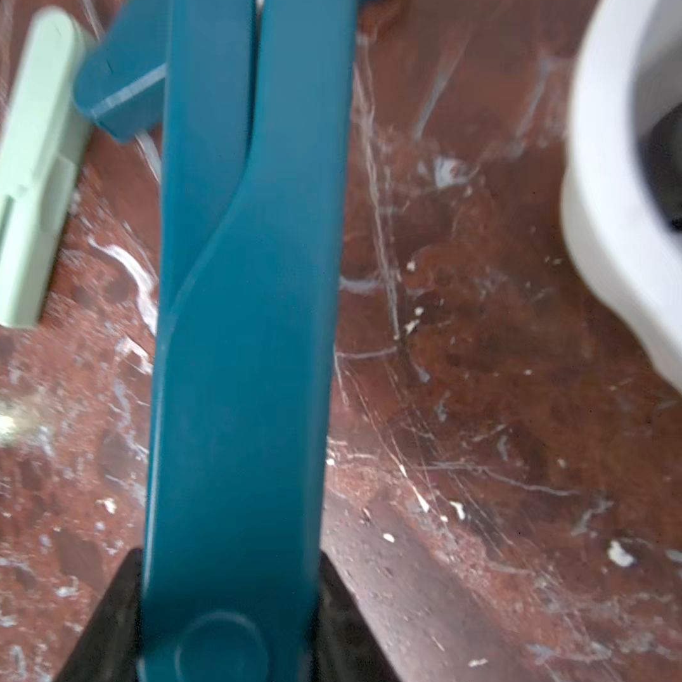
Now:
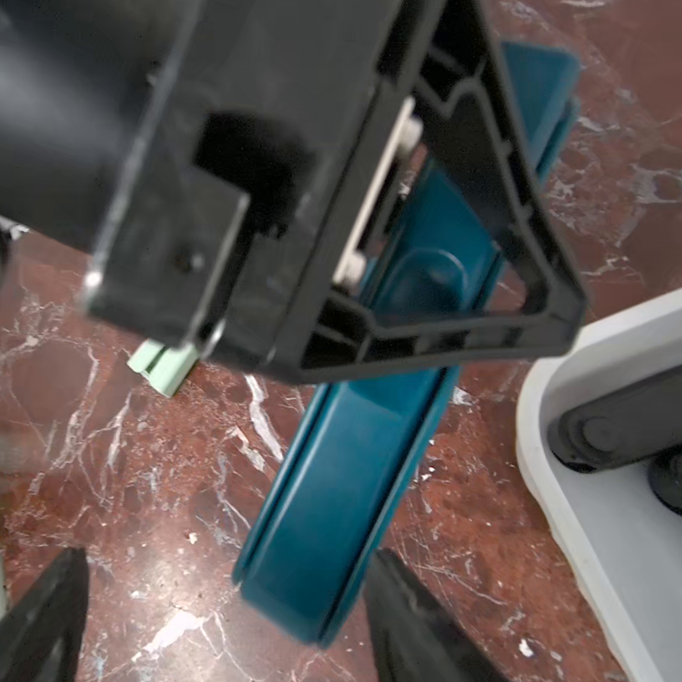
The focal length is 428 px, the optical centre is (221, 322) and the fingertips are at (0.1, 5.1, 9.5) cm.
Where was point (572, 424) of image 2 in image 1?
out of view
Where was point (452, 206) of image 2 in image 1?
out of view
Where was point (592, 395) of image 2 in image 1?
out of view
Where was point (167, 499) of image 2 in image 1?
[69, 463]
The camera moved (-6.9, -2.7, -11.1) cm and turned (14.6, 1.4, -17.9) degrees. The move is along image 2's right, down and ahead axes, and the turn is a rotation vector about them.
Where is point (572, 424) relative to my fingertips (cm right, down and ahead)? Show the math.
In image 1: out of view, so can't triangulate
Depth ~ 21.9 cm
Right of the camera ~ 18.0 cm
Down from the camera ~ 4.9 cm
From the fingertips = (right, down, depth) - fingertips = (18.0, 4.9, 21.9) - (0.1, 5.1, 9.5) = (17.9, -0.2, 12.4) cm
If I closed now, would that point be between the fingertips? no
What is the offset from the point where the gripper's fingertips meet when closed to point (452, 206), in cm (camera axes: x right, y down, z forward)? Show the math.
In image 1: out of view, so can't triangulate
Depth ~ 9.8 cm
Right of the camera ~ 5.3 cm
Down from the camera ~ -2.5 cm
From the fingertips = (right, down, depth) - fingertips = (5.3, -2.5, 9.8) - (0.1, 5.1, 9.5) = (5.2, -7.6, 0.3) cm
If I closed now, would that point be between the fingertips? no
